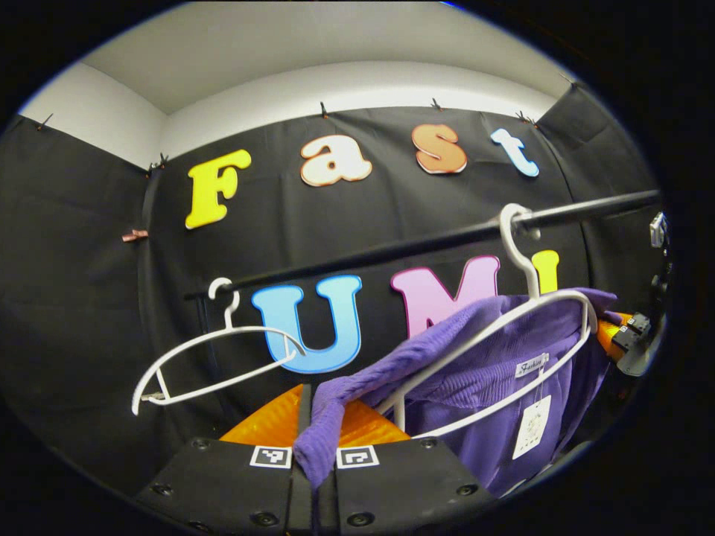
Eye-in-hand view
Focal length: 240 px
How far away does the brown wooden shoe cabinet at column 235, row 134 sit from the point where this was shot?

Not in view.

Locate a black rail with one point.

column 419, row 242

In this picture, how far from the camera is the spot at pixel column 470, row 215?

Around 63.4 cm.

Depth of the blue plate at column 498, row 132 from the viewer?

Not in this picture.

